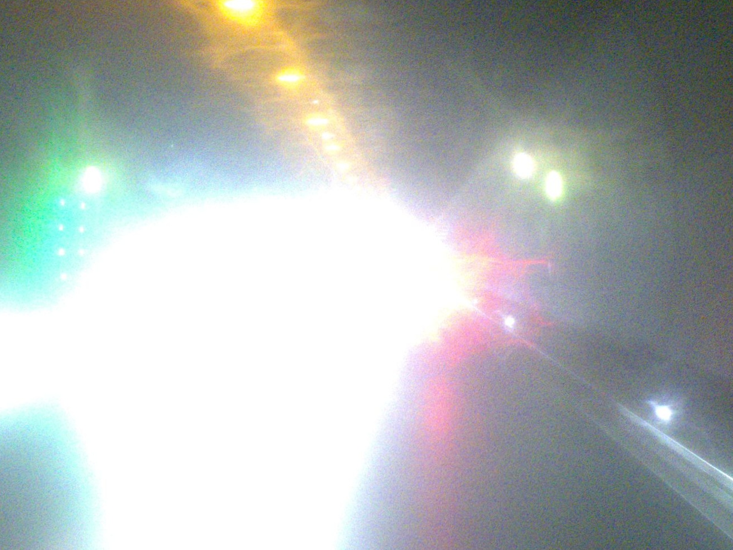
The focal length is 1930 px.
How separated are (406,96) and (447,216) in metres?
18.2

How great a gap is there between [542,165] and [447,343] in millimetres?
21756

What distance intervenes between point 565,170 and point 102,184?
9.71m

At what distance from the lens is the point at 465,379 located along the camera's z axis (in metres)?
25.9

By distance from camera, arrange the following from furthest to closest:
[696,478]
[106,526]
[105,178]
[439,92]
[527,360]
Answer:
[439,92] > [105,178] > [527,360] > [696,478] > [106,526]

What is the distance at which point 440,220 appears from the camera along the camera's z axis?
1021 inches

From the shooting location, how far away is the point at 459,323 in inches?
1021

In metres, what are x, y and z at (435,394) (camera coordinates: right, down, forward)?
(0.93, 1.59, 25.95)

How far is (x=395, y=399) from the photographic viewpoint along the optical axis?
26010 millimetres

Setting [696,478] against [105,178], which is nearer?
[696,478]

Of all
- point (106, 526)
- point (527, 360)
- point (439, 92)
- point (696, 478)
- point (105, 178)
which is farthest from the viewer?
point (439, 92)

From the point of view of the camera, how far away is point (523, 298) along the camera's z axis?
85.1 feet

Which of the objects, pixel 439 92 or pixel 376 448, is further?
pixel 439 92

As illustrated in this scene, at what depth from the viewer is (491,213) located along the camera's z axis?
2586 cm

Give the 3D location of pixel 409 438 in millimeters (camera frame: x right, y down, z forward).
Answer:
(588, 2194, 26050)

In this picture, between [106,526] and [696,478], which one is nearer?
[106,526]

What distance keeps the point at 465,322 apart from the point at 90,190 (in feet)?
53.9

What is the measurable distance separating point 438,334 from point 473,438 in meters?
1.47

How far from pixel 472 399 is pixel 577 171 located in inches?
603

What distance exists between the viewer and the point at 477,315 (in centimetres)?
2585

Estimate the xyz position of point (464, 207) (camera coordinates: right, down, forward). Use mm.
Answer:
(1313, -899, 25890)

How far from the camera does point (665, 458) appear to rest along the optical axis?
555 inches

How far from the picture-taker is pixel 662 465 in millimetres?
13906
